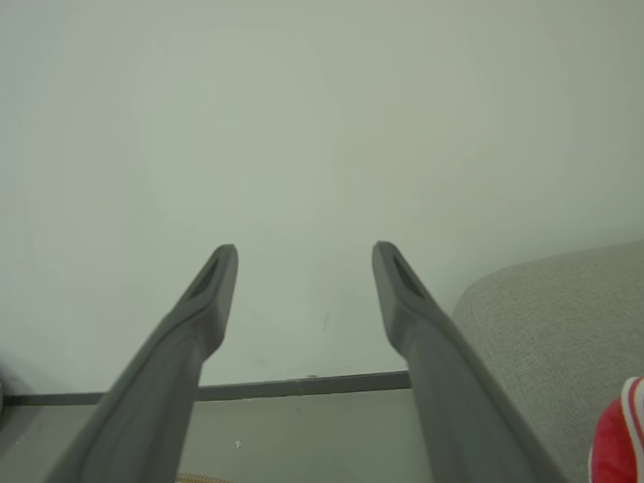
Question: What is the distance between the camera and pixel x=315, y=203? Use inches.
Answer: 20.6 inches or so.

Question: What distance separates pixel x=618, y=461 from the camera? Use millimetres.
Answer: Close to 180 millimetres.

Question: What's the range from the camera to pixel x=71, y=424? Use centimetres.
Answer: Its depth is about 81.0 centimetres.

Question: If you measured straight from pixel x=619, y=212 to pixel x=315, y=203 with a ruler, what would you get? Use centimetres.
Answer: Estimated: 39.9 centimetres.

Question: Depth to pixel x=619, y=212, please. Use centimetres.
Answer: 46.9 centimetres from the camera.

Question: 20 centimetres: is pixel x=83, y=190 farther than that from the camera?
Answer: yes

